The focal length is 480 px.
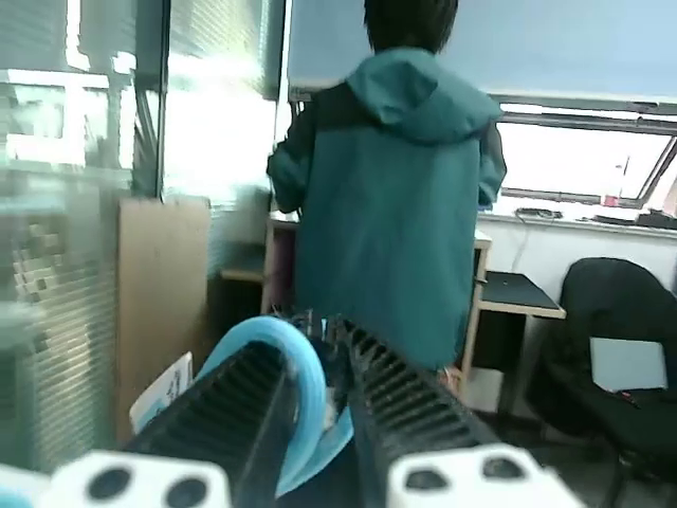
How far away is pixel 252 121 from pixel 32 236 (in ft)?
3.161

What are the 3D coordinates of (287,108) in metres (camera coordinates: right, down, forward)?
(-0.255, -0.604, 1.976)

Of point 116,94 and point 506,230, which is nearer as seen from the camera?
point 116,94

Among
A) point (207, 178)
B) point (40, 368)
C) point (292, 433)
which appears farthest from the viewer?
point (207, 178)

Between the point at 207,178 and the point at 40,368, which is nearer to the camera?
the point at 40,368

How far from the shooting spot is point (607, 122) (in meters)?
2.022

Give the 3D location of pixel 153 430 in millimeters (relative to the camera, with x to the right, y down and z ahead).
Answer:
(-36, 32, 87)

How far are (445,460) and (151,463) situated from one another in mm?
47

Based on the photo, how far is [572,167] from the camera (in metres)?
2.072

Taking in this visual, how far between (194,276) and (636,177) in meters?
1.829

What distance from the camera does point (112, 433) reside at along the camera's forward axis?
1.255m

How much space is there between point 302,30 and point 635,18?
127.0cm

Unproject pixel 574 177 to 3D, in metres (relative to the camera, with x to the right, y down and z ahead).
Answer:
(0.981, -0.335, 2.077)

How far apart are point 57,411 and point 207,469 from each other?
48.01 inches

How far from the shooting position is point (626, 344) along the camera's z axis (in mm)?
1582

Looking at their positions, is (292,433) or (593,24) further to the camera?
(593,24)

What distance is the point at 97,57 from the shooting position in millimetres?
1046

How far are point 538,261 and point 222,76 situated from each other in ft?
4.742

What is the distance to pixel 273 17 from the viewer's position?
5.932ft

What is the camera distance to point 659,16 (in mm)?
1773

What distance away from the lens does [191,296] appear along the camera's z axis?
60.08 inches

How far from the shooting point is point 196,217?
1.484 metres

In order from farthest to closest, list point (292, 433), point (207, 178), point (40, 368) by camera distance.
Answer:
point (207, 178), point (40, 368), point (292, 433)
